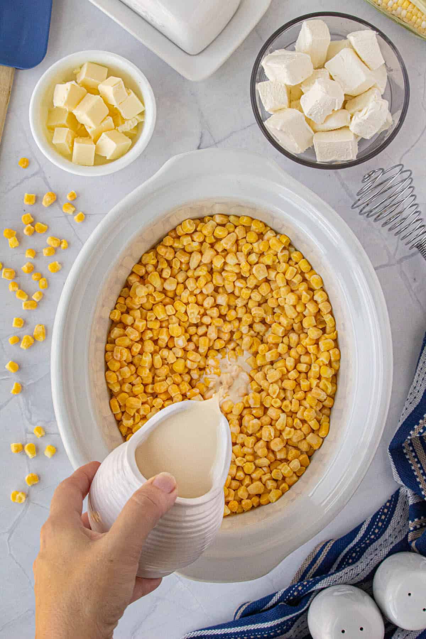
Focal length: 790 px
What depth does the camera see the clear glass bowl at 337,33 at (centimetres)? Maybe 69.3 cm.
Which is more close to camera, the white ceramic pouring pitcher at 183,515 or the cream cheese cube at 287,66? The white ceramic pouring pitcher is in front.
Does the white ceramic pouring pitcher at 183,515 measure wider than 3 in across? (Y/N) Y
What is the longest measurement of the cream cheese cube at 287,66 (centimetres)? It's about 4.2 cm long.
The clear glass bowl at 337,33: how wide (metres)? About 0.135 m across.
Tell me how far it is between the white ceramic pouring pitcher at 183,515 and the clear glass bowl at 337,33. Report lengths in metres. I get 0.440 m.
